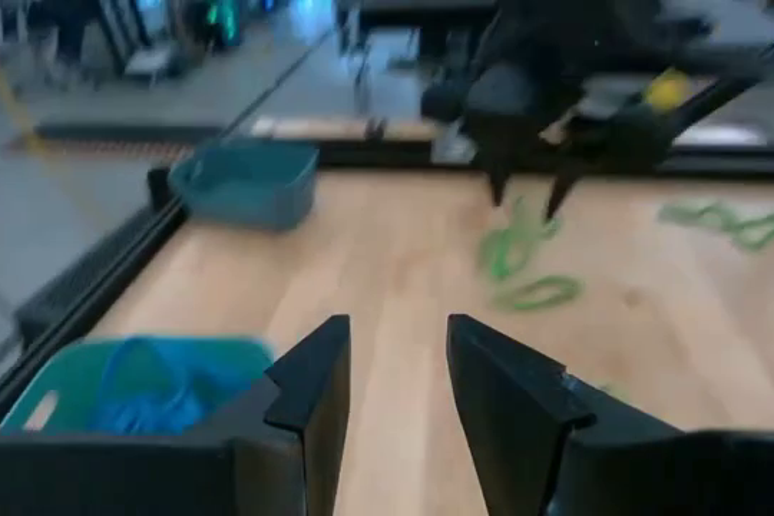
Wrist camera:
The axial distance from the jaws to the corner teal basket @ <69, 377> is 6.6 inches.
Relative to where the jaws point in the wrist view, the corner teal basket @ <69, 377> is 4.8 inches down.
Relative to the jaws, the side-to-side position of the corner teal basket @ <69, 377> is 8.1 inches left.
